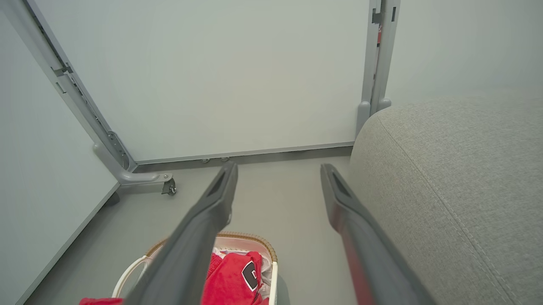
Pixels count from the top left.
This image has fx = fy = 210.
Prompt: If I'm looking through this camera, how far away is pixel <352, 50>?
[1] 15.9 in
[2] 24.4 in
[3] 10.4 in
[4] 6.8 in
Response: 2

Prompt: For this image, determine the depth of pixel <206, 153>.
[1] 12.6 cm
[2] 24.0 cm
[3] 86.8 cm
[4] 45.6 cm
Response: 3

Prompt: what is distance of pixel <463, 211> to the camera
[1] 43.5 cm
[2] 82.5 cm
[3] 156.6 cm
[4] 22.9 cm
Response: 4

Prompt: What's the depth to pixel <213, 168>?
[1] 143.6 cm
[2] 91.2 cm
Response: 2

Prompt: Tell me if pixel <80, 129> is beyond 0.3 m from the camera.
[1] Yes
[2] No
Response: 1

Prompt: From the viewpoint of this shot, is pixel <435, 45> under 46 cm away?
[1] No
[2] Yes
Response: 1

